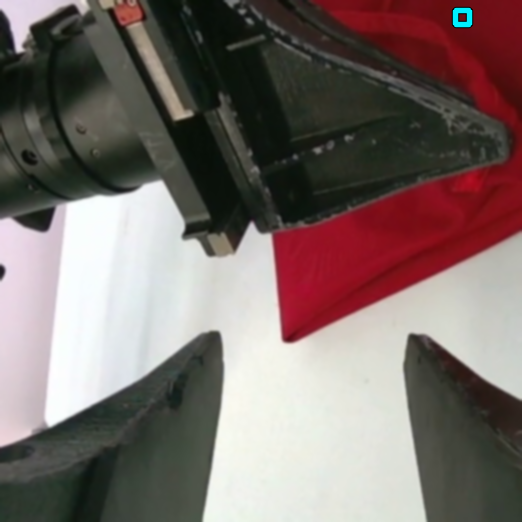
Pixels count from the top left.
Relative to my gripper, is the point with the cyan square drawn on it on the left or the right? Right.
